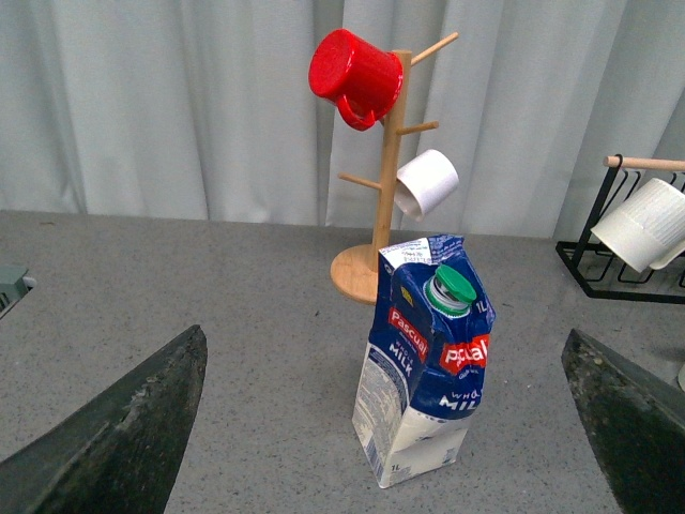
In reality, the red mug is 3.6in wide.
Relative to the camera, the red mug sits at a depth of 15.5in.
